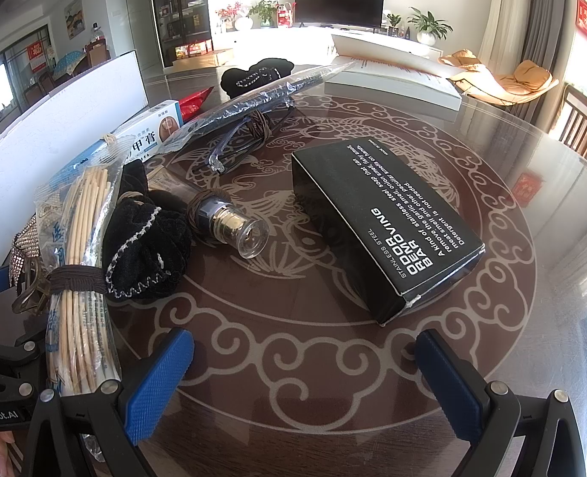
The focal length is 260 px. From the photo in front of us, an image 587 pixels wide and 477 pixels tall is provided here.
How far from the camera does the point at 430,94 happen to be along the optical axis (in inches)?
11.70

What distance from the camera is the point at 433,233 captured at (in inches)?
4.11

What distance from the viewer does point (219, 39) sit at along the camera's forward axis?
2.308 m

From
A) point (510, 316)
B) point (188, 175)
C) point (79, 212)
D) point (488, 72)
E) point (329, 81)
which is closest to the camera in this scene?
point (79, 212)

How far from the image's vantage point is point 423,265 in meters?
0.094

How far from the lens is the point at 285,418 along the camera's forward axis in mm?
90

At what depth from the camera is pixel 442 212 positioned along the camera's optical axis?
0.112 meters

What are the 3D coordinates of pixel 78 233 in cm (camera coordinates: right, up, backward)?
(-9.0, 0.4, -8.2)

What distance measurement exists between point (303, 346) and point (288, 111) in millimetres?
237

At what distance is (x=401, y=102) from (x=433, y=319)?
11.64 inches

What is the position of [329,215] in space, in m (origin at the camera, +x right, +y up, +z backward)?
(0.017, 0.011, -0.124)

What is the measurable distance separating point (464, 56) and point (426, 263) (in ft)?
7.944

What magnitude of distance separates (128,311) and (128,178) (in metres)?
0.075

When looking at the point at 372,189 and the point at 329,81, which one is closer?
the point at 372,189

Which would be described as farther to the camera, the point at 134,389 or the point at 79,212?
the point at 79,212

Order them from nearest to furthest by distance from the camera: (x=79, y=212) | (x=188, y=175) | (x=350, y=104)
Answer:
(x=79, y=212) → (x=188, y=175) → (x=350, y=104)

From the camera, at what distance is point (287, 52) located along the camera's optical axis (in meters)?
2.265

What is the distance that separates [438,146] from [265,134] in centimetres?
16.9

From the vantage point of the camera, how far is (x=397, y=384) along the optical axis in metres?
0.096

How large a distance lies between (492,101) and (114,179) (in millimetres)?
2125

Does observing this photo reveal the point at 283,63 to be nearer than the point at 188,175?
No

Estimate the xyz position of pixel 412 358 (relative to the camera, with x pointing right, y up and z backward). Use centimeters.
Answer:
(5.5, -5.5, -10.3)

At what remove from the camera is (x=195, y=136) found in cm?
17.2
